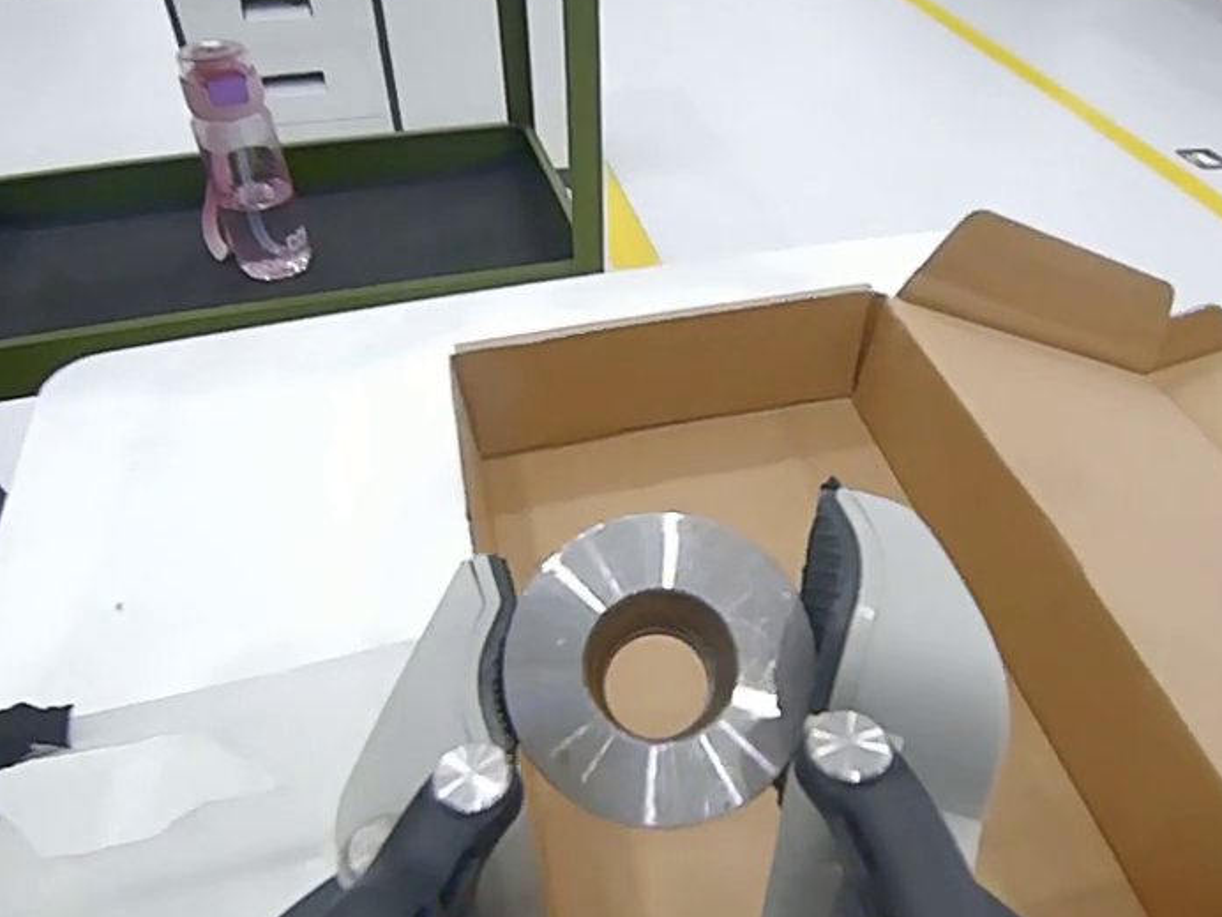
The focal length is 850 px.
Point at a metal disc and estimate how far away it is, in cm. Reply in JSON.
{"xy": [580, 758], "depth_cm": 10.6}
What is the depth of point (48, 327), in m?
0.799
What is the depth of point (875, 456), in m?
0.438
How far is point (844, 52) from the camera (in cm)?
240.6
